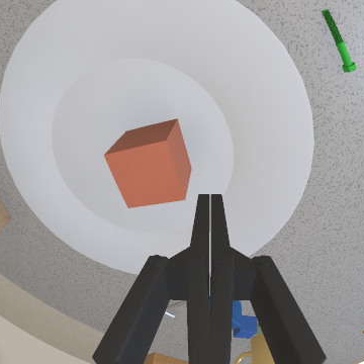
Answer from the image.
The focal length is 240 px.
<question>Need the vertical delta between the gripper's pointing axis and the block seen at (247, 327) in gripper coordinates. Use m.</question>
<answer>down 0.236 metres</answer>
<question>What distance lies between the hex key and the tips of the gripper? Use m.</question>
<answer>0.218 metres</answer>
<question>how much do we translate the arm in the plane at right angles to the fingers to target the cube seen at (151, 165)
Use m.</question>
<answer>left 0.033 metres, then up 0.023 metres</answer>
<question>In which lateral direction, left or right, does the block seen at (247, 327) sit relative to the gripper?</question>
<answer>right</answer>
<question>Suppose you drive the end effector forward by 0.02 metres. Would you still come up short of the cube seen at (151, 165)?</question>
<answer>no</answer>
